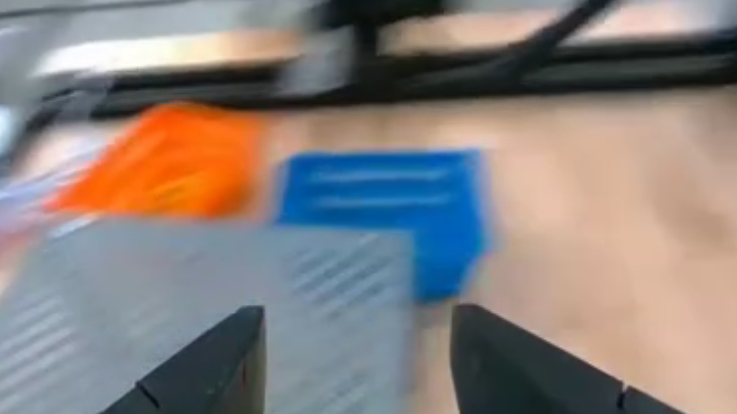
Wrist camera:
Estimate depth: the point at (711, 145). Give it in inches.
~23.4 inches
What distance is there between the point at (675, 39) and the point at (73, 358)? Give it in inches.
~25.3 inches
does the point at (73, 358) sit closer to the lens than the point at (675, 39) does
yes
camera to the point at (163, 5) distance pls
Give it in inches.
~116.1 inches
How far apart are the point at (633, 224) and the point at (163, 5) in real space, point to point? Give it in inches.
~112.0 inches
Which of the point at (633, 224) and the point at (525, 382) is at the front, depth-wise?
the point at (525, 382)
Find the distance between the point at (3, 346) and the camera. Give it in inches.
~11.9 inches
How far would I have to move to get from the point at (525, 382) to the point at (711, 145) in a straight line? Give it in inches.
~23.2 inches
